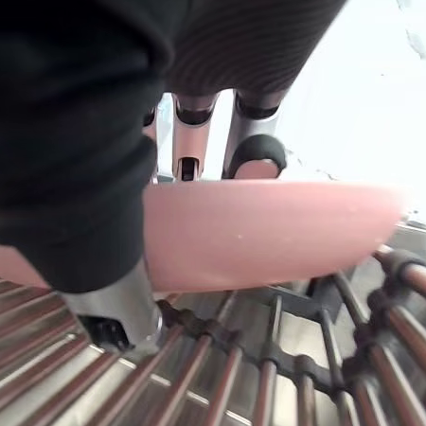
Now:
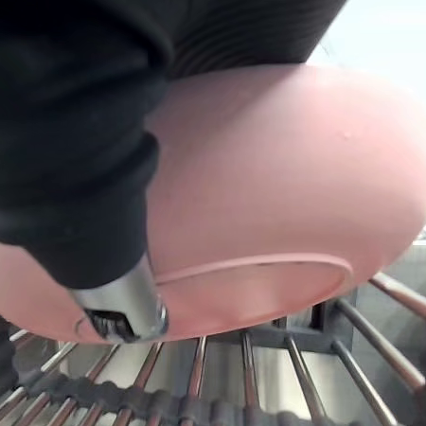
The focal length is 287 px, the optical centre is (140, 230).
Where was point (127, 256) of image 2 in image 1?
on the gripper
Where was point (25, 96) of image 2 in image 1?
on the gripper
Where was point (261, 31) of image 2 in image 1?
on the gripper
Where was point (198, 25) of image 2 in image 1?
on the gripper
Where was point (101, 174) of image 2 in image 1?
on the gripper
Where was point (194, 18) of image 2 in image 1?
on the gripper
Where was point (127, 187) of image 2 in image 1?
on the gripper
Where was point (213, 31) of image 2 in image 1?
on the gripper
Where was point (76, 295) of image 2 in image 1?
on the gripper
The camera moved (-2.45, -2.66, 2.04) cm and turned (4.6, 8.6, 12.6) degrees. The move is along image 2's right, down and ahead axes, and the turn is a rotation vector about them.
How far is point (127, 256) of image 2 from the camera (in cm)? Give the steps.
Match in image 1: it moves with the camera, so can't triangulate
Estimated depth ≈ 6.7 cm
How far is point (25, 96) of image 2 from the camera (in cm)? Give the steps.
Match in image 1: it moves with the camera, so can't triangulate
Estimated depth ≈ 4.1 cm
